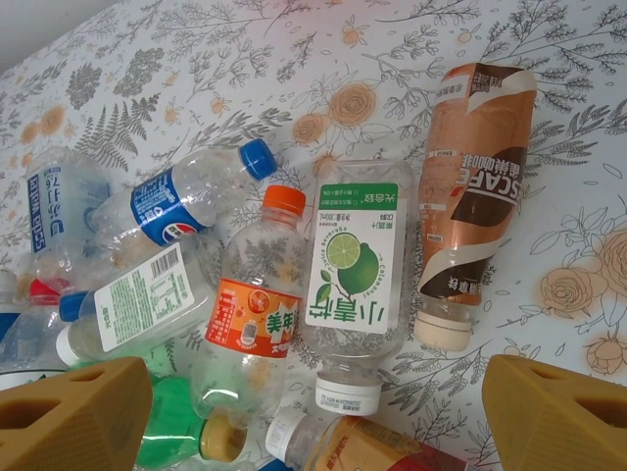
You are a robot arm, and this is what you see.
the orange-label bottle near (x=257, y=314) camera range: 243 millimeters
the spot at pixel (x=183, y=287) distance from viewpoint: 284 millimeters
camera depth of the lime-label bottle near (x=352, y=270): 239 millimeters
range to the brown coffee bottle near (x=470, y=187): 209 millimeters
